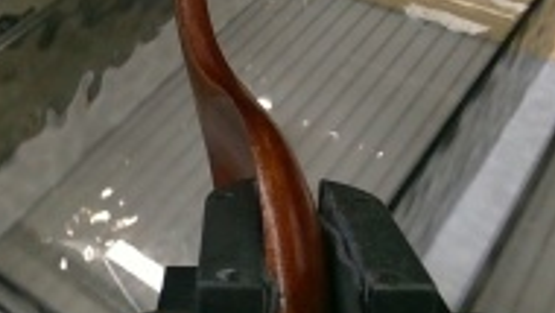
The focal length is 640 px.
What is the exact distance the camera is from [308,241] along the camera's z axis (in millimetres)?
85

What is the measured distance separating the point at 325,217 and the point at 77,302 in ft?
0.56

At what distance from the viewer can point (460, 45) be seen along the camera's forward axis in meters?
0.32

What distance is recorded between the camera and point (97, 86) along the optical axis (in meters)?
0.27

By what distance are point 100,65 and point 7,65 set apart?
0.160 ft

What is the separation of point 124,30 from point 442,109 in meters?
0.14

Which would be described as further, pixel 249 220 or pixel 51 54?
pixel 51 54

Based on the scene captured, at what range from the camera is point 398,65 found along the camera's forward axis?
311 mm

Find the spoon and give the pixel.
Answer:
(220,83)

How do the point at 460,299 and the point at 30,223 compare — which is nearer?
the point at 460,299

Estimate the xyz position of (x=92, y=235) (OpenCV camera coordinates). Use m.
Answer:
(-0.076, 0.032, 0.254)

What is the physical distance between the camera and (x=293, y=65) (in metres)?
0.32

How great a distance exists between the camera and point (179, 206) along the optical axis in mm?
262

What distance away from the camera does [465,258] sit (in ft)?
0.79

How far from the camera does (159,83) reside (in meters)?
0.31

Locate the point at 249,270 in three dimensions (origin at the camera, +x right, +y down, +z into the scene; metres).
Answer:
(-0.003, 0.014, 0.075)

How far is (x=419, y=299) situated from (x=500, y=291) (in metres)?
0.17

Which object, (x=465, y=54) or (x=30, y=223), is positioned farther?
(x=465, y=54)
